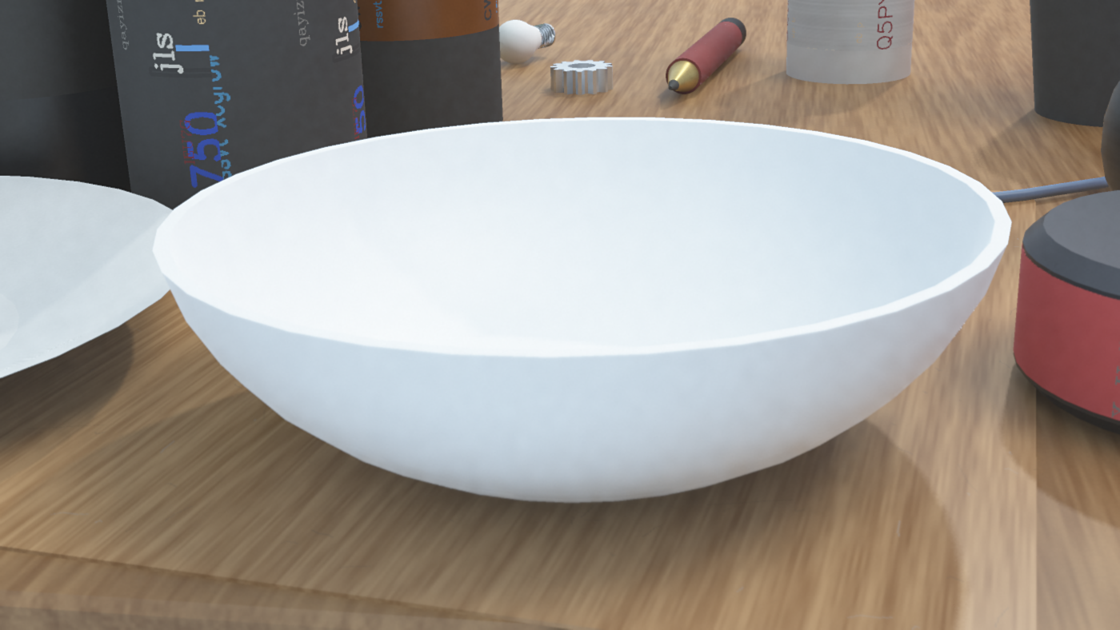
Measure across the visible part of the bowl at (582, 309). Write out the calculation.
Physical size ≈ 14.2 cm
Edge pixels: (188, 323), (983, 296)
Apparent size = √((983 − 188)² + (323 − 296)²) = 795 px
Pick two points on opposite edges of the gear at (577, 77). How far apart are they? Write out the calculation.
Physical size ≈ 2.8 cm
Edge pixels: (550, 77), (612, 77)
Apparent size = 612 − 550 = 62 px
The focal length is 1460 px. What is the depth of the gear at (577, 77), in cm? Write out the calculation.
Depth = focal length × physical size / apparent size = 1460 × 2.8 / 62 = 65.9 cm
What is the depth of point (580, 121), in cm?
37.7
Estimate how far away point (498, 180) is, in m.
0.374
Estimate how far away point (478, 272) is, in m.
0.364
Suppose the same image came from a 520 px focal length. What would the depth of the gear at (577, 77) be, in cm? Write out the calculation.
Depth = focal length × physical size / apparent size = 520 × 2.8 / 62 = 23.5 cm
